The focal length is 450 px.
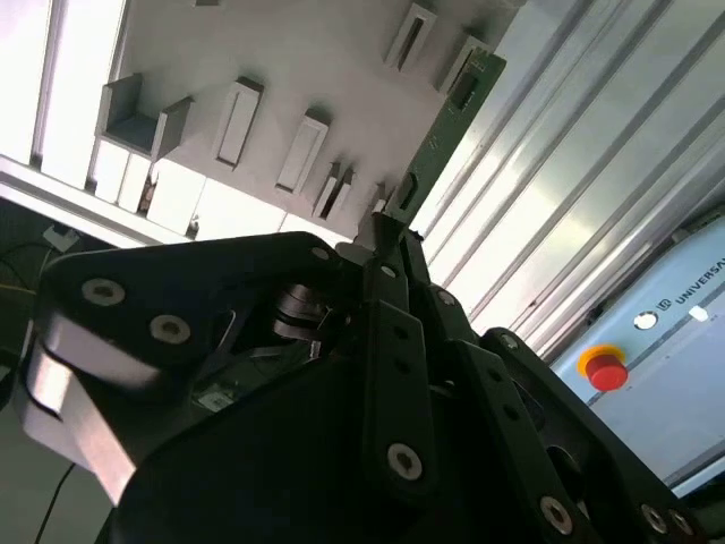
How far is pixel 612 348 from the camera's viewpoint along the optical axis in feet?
1.17

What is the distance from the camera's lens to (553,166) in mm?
317

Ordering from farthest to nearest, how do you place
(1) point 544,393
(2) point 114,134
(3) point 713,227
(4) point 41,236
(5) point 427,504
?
(4) point 41,236 → (3) point 713,227 → (2) point 114,134 → (1) point 544,393 → (5) point 427,504

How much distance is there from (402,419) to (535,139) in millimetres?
284

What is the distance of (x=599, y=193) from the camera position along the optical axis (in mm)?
327

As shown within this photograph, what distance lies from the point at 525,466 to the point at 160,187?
0.33 metres

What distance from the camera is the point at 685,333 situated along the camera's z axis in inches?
13.91

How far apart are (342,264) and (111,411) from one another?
70 millimetres

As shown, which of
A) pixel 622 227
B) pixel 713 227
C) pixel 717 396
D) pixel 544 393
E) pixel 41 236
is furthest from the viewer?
pixel 41 236

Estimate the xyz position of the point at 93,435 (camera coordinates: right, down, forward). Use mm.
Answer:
(-42, 26, 69)

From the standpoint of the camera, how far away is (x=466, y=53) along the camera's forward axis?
253 millimetres

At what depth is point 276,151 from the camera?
307mm

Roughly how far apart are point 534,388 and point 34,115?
36.0 centimetres

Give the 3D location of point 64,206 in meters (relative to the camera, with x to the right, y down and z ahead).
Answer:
(-0.231, -0.048, 0.347)

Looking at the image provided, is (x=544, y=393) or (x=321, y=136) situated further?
(x=321, y=136)

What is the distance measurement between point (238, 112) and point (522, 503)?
27.8 cm

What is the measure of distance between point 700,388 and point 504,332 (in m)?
0.37

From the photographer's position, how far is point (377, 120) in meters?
0.29

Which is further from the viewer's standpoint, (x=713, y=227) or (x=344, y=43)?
(x=713, y=227)

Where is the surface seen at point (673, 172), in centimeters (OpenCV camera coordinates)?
(22.3, -6.8, 31.7)

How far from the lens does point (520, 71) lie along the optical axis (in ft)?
0.93

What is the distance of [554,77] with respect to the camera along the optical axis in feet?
0.94

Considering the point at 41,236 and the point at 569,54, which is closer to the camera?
the point at 569,54
